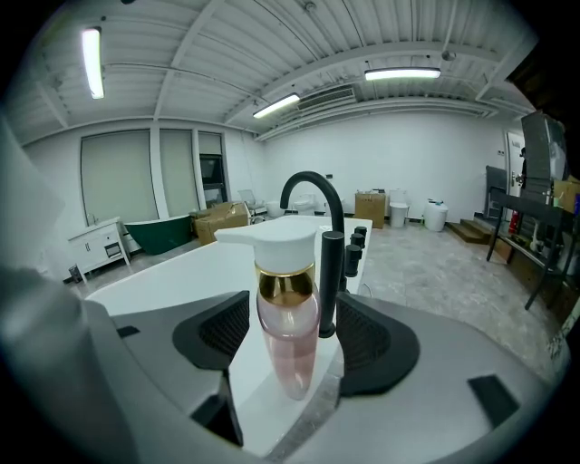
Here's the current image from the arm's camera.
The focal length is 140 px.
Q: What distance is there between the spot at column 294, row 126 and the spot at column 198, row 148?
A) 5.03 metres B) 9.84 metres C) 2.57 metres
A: C)
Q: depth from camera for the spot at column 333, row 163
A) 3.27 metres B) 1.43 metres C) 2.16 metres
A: A)
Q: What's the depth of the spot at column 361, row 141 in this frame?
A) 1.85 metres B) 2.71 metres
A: B)
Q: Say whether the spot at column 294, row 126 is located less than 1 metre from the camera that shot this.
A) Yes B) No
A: B)
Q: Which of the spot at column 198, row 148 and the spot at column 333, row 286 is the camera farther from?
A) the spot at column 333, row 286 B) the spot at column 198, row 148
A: B)
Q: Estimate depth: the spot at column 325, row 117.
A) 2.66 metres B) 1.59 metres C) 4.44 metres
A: A)
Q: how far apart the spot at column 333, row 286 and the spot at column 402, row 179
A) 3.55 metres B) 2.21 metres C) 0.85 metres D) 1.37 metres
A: A)
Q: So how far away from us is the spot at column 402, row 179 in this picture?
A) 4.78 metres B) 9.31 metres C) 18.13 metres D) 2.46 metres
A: D)
